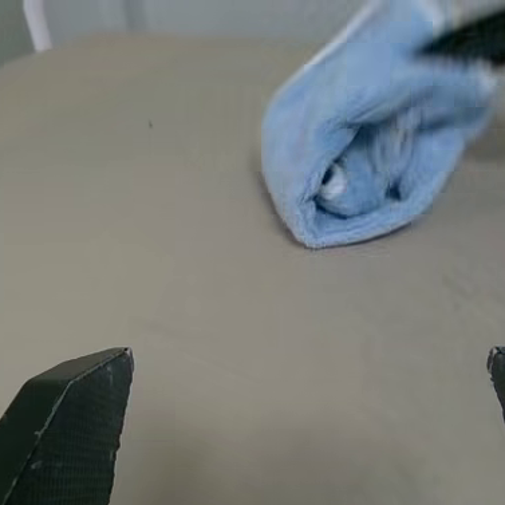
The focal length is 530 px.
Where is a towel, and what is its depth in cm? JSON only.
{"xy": [366, 133], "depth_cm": 29.3}
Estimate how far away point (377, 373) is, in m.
0.22
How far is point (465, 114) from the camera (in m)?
0.28
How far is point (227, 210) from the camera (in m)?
0.34
